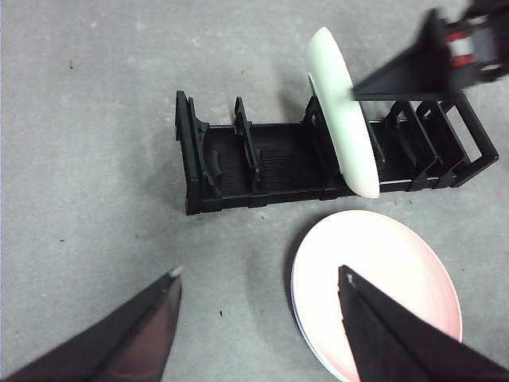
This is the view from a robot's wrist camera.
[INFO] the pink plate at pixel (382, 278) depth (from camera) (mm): 435
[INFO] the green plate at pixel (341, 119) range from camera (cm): 33
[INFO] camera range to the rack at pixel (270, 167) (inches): 18
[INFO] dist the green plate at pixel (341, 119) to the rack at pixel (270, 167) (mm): 155
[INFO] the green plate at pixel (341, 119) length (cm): 18
